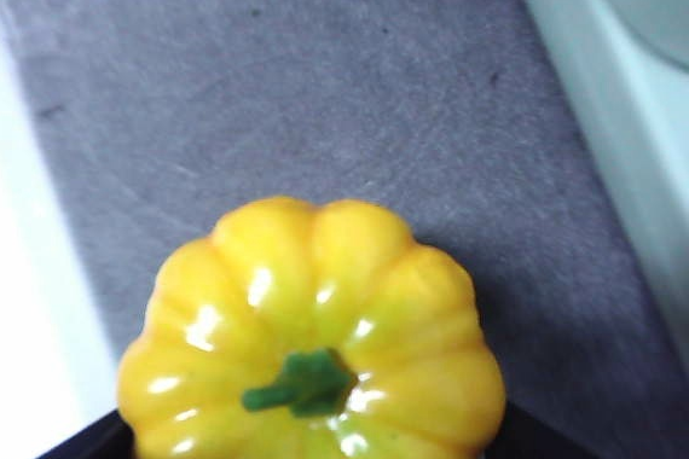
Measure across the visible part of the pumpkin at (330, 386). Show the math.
Actual size ≈ 7.1 cm
Edge pixels: (118, 376), (505, 396)
Size in the image = √((505 − 118)² + (396 − 376)²) = 388 px
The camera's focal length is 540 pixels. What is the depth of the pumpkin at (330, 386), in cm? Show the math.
Distance = focal length × actual size ÷ size in the image = 540 × 7.1 ÷ 388 = 9.9 cm
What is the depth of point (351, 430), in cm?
9.4
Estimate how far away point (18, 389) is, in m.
0.176
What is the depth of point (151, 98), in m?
0.176
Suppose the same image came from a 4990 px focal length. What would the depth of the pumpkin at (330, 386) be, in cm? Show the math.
Distance = focal length × actual size ÷ size in the image = 4990 × 7.1 ÷ 388 = 91.3 cm
